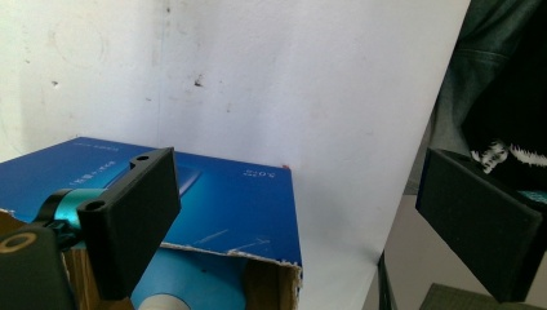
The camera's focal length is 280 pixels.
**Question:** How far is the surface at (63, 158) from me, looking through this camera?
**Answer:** Approximately 25.4 cm

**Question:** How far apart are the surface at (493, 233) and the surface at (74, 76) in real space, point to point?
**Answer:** Approximately 37.2 cm

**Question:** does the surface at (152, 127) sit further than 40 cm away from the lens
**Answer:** No

